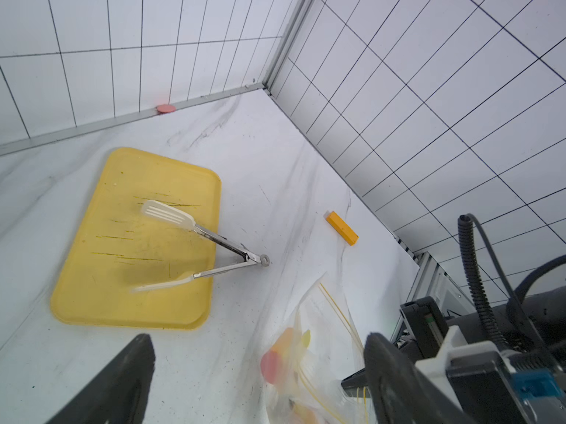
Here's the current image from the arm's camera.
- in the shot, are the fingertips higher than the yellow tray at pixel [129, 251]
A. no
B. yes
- A
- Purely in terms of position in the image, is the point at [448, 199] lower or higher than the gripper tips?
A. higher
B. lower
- A
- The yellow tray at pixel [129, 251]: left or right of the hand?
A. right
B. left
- B
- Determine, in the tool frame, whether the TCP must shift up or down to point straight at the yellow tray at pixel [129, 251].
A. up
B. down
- B
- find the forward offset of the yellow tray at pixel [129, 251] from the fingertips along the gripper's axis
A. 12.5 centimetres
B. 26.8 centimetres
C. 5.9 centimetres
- B
